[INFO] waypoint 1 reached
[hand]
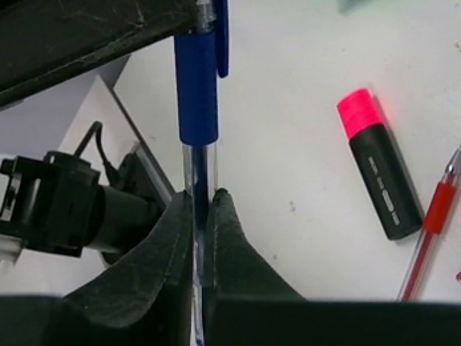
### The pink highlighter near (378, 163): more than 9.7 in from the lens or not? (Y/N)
Y.

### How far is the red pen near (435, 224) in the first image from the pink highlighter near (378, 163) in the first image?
2.1 in.

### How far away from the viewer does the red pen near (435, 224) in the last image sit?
11.9 in.

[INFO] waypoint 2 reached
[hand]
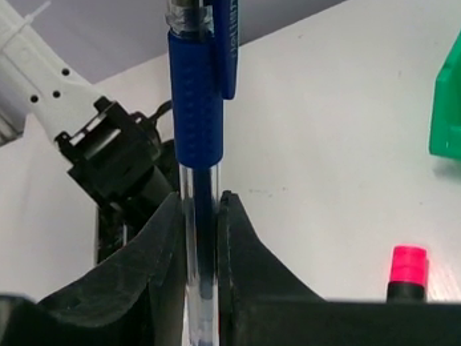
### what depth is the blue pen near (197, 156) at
4.4 in.

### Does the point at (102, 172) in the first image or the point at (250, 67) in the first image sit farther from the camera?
The point at (102, 172) in the first image.

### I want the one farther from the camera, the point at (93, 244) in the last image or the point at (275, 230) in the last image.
The point at (93, 244) in the last image.

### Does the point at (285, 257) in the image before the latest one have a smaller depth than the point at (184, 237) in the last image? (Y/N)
N.

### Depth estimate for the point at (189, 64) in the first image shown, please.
5.0 in.

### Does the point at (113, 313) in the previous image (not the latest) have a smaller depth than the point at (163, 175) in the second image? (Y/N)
Y.

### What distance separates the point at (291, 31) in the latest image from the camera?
27.4 in.

